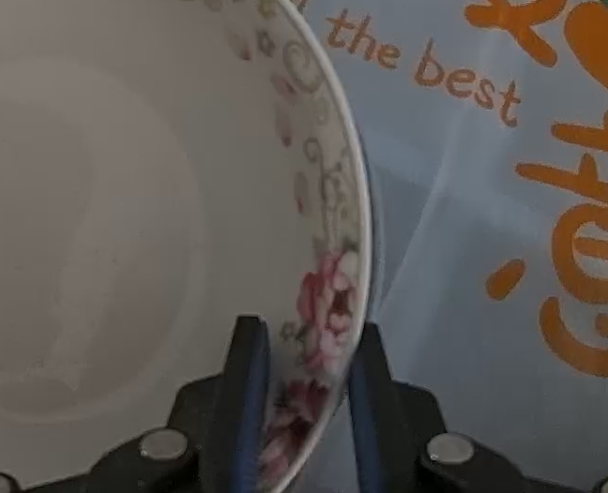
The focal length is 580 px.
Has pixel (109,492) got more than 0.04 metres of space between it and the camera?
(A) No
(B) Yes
(B) Yes
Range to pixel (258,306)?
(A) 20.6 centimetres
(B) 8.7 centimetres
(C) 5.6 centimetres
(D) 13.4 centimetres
(D) 13.4 centimetres
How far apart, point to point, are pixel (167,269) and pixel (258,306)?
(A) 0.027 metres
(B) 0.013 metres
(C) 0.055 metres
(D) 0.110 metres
(A) 0.027 metres
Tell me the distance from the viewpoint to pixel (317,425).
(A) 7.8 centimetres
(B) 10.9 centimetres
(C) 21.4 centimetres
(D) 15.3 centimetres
(B) 10.9 centimetres
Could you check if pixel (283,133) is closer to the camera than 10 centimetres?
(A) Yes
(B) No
(B) No
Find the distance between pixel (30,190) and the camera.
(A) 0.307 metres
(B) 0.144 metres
(B) 0.144 metres
